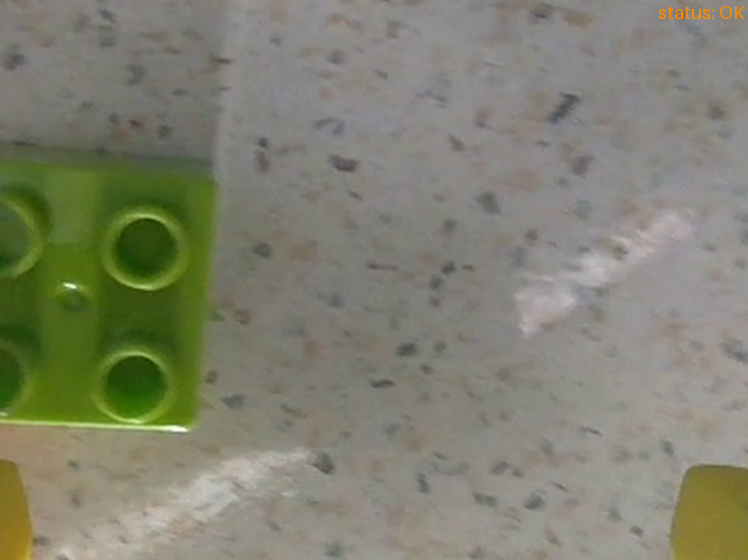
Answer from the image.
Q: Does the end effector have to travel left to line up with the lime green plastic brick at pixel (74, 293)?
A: Yes
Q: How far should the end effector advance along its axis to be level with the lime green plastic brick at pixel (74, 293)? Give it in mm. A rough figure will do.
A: 12 mm
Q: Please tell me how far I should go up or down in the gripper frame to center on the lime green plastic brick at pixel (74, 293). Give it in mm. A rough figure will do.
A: 20 mm up
